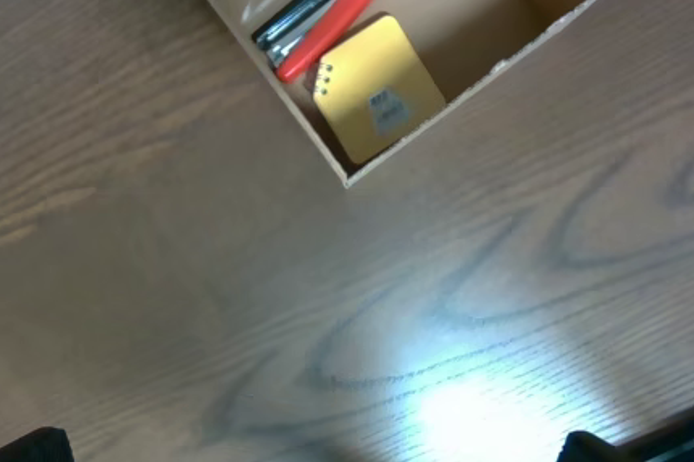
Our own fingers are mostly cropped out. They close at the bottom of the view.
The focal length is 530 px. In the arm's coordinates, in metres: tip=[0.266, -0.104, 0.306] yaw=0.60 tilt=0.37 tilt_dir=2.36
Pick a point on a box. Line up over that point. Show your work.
Box: at (475, 21)
Where the gripper would land: (337, 278)
Error right in the image: about 0.099 m
Error up in the image: about 0.190 m
Image right, in the arm's axes = (cos(yaw), sin(yaw)) = (cos(0.60), sin(0.60)) = (0.825, 0.565)
Image up, in the arm's axes = (-sin(yaw), cos(yaw)) = (-0.565, 0.825)
Move = error right * image right + error up * image up = 0.099 * (0.825, 0.565) + 0.190 * (-0.565, 0.825) = (-0.026, 0.213) m
Target = tip + move = (0.266, -0.104) + (-0.026, 0.213) = (0.240, 0.109) m
Length of the move = sqrt((-0.026)^2 + 0.213^2) = 0.215 m
Lined up before the move (within 0.02 m)? 0.215 >= 0.02, so no
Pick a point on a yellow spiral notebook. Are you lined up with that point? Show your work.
Yellow spiral notebook: at (378, 96)
Where the gripper would land: (337, 278)
Error right in the image: about 0.029 m
Error up in the image: about 0.136 m
Image right, in the arm's axes = (cos(yaw), sin(yaw)) = (cos(0.60), sin(0.60)) = (0.825, 0.565)
Image up, in the arm's axes = (-sin(yaw), cos(yaw)) = (-0.565, 0.825)
Move = error right * image right + error up * image up = 0.029 * (0.825, 0.565) + 0.136 * (-0.565, 0.825) = (-0.053, 0.129) m
Target = tip + move = (0.266, -0.104) + (-0.053, 0.129) = (0.213, 0.025) m
Length of the move = sqrt((-0.053)^2 + 0.129^2) = 0.139 m
Lined up (within 0.02 m)? 0.139 >= 0.02, so no
